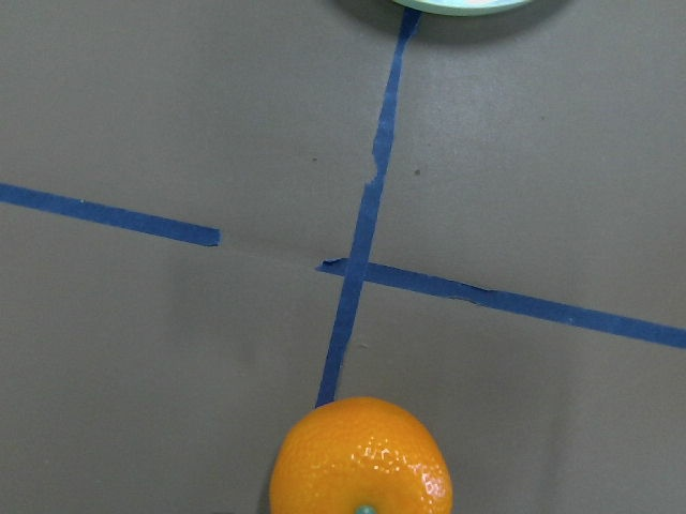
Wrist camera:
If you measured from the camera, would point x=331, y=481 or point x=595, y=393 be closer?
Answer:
Point x=331, y=481.
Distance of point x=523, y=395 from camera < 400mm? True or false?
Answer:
True.
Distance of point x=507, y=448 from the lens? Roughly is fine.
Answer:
242mm.
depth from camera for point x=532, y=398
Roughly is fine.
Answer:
245mm.
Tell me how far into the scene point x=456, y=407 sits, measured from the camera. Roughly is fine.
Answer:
245mm.
